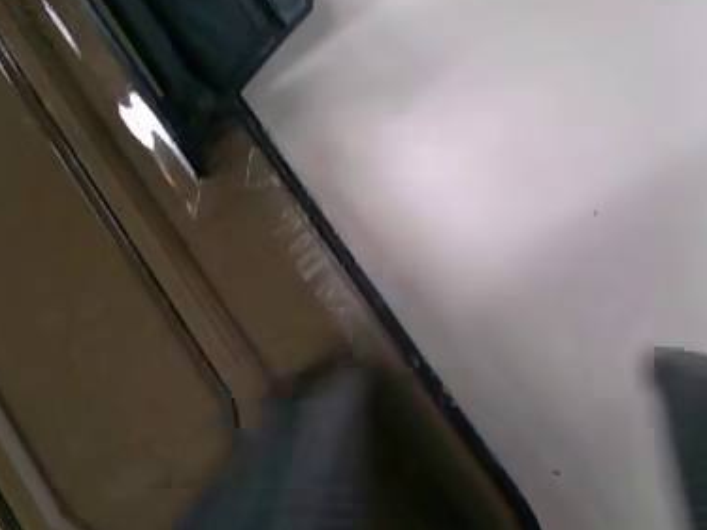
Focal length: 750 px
- What depth would a depth sensor at the camera report for point 240,174?
- roughly 11.4 centimetres
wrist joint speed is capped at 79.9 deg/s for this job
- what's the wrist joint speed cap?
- The wrist joint speed is capped at 79.9 deg/s.
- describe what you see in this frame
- A tilted, blurry close-up shows a glossy brown panelled surface on the left, a plain pale surface on the right, a dark strip between them, a dark object at the top and dark gripper fingers near the bottom and right edges.
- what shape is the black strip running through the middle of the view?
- It's a long, thin, mostly straight band.
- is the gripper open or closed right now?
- It looks open, with a wide gap between the two dark blurry fingers at the bottom and right edges.
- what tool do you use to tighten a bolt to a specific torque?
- a torque wrench
